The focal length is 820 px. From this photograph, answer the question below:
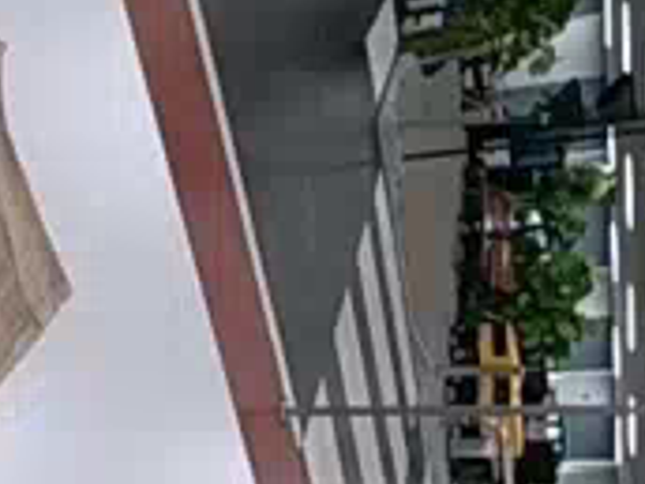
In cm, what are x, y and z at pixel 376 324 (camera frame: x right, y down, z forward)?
(35.2, 58.0, 580.4)

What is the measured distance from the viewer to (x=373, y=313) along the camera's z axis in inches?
226.44

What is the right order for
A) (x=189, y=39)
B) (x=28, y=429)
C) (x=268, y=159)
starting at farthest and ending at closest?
(x=268, y=159) → (x=189, y=39) → (x=28, y=429)

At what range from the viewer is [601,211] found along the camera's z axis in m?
13.04

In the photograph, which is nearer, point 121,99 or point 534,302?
point 121,99

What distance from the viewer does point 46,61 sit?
429 mm

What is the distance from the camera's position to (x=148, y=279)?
0.53m

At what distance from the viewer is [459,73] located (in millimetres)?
9335

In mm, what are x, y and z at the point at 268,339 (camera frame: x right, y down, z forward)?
(-241, 416, 3462)

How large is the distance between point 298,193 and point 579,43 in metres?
10.00

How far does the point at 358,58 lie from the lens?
628.2 cm

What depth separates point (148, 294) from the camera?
1.728 feet

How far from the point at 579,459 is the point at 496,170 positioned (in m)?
4.47

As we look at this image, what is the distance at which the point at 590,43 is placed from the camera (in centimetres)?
1303.1

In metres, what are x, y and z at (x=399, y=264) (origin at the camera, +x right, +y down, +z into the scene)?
(0.594, 0.190, 6.875)

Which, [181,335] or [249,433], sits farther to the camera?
[249,433]

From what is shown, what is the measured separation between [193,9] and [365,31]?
12.655 ft

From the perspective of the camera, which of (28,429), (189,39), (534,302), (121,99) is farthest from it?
(534,302)

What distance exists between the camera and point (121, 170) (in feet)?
1.65

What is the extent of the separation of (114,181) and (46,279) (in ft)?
0.36

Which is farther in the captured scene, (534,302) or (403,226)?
(534,302)

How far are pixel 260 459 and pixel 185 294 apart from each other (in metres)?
2.78

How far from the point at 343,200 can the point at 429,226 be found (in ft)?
12.63
